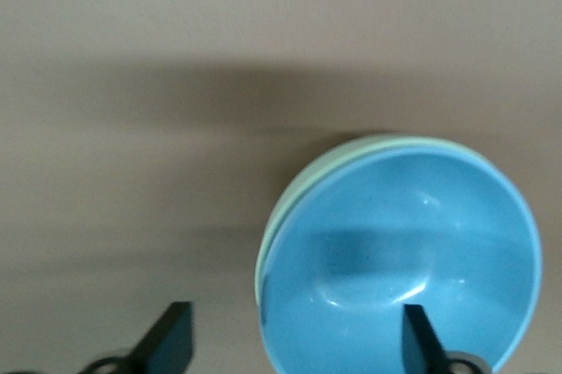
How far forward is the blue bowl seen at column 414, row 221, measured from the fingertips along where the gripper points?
84 millimeters

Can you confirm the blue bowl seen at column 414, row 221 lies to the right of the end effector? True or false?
true

